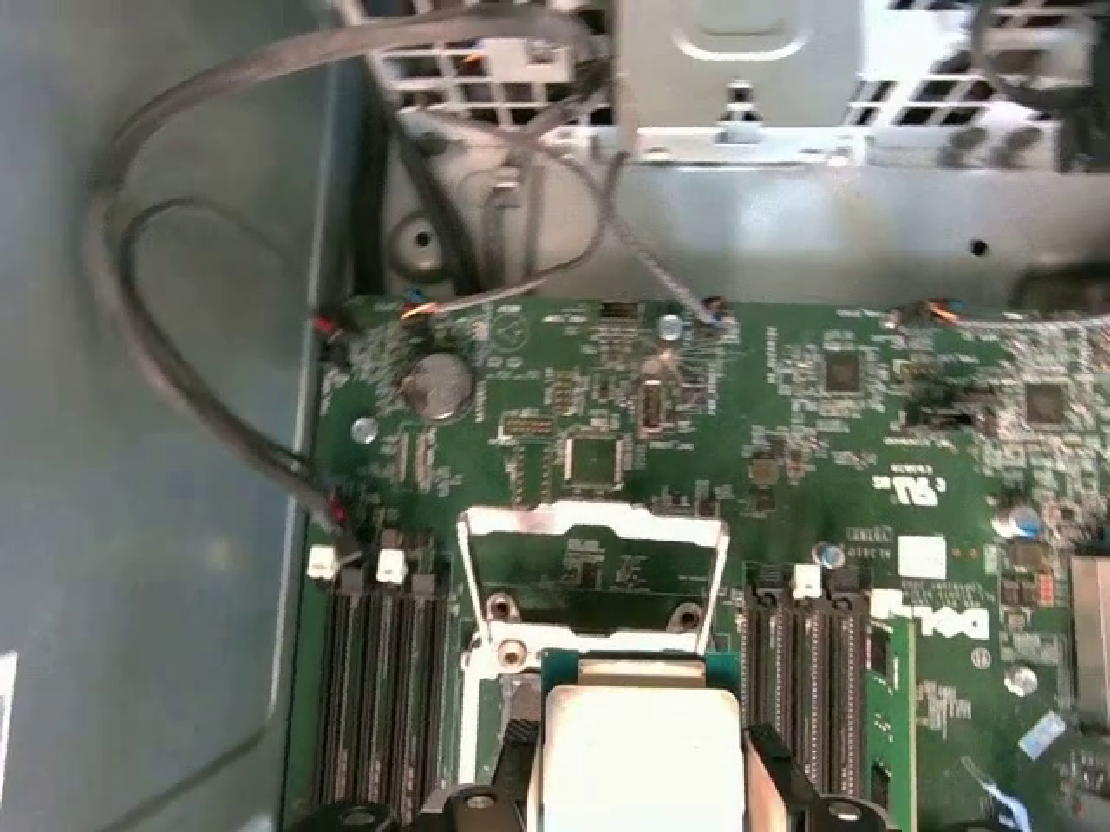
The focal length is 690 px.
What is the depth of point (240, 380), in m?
0.178
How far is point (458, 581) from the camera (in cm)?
20.7
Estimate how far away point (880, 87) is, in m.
0.202
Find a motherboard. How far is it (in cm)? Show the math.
Pixel: (845, 501)
Edges: (362, 557), (1071, 571)
Size in the image = √((1071 − 362)² + (571 − 557)²) = 709 px
Physical size ≈ 20.3 cm
Distance from the camera = focal length × physical size ÷ size in the image = 690 × 20.3 ÷ 709 = 19.8 cm
